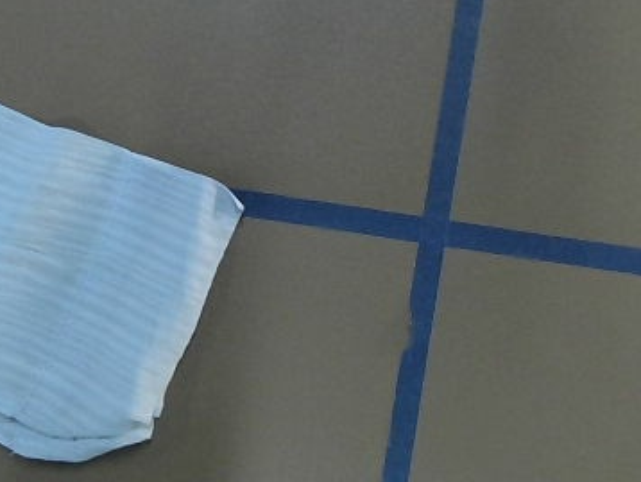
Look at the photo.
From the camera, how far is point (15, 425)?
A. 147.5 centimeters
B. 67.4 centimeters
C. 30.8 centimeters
C
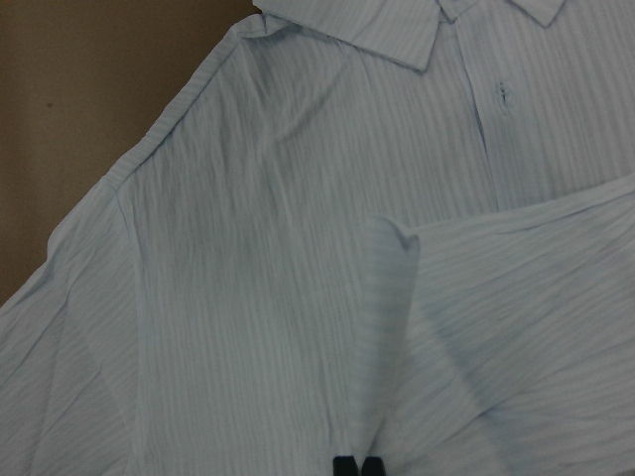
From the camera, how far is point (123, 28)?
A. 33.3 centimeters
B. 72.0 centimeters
A
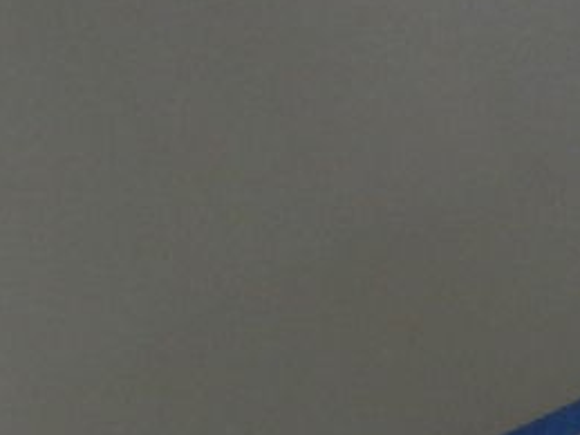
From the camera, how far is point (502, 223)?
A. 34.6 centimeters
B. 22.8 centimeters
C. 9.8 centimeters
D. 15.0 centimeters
A
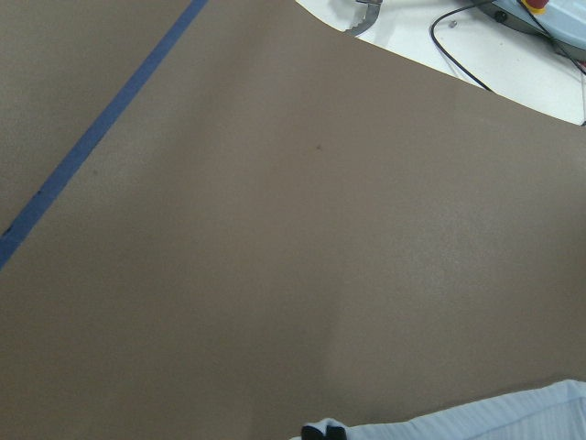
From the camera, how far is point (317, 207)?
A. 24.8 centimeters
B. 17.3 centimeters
A
